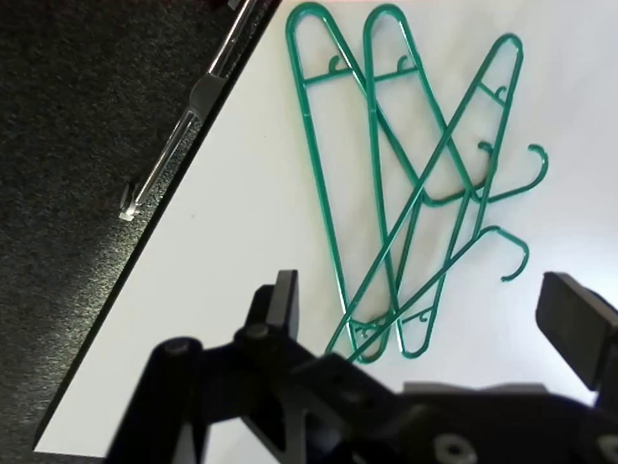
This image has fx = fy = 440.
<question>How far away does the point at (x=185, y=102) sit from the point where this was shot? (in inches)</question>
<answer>approx. 42.0 in</answer>
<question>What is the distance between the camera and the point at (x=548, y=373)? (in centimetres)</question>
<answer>approx. 71.7 cm</answer>
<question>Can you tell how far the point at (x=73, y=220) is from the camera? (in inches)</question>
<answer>approx. 42.2 in</answer>
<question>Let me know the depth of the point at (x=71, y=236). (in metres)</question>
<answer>approx. 1.085 m</answer>
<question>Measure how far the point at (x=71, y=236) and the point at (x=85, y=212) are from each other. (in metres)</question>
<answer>approx. 0.069 m</answer>
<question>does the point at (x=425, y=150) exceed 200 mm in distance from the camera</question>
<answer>yes</answer>
